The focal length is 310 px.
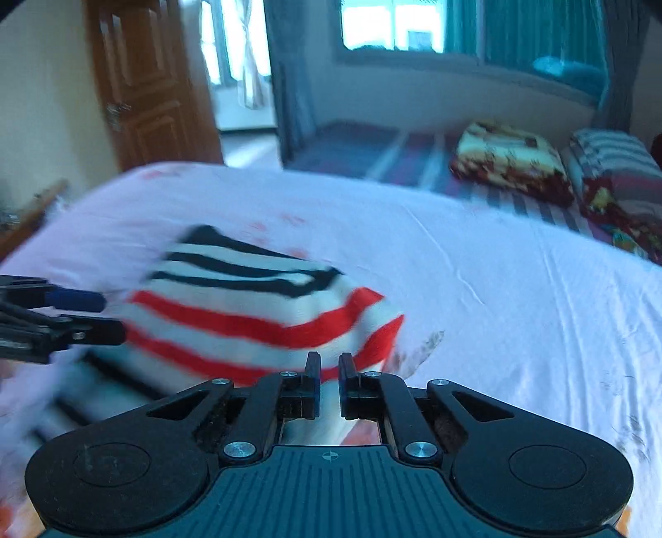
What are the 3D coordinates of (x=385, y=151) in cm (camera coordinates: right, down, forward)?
(23.1, -58.5, 123.4)

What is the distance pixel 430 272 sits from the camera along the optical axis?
257 millimetres

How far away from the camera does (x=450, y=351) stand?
199 millimetres

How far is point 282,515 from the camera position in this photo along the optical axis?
0.042m

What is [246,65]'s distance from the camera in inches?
102.47

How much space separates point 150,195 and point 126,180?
5.74 inches

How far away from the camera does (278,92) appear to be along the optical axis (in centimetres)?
145.1

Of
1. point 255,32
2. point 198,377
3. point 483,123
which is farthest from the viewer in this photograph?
point 255,32

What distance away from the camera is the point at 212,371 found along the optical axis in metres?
0.171

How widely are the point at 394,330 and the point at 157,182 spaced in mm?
470

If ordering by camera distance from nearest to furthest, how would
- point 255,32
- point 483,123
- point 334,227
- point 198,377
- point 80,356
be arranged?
point 198,377, point 80,356, point 334,227, point 483,123, point 255,32

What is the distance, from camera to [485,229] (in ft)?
0.987

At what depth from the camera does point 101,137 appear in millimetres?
1325

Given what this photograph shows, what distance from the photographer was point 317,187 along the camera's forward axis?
0.386 m

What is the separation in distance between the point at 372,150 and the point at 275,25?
91.5 centimetres

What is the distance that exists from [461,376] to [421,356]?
31 millimetres

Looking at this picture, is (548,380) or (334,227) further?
(334,227)

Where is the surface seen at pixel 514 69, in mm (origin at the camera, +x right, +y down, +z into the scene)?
(945, -1126, 1086)

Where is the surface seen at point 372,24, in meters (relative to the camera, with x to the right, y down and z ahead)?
(0.228, -1.481, 1.258)

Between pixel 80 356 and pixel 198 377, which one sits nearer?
pixel 198 377

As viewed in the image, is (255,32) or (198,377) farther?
(255,32)

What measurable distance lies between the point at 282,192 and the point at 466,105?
4.691 feet

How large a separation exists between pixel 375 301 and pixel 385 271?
0.148 ft
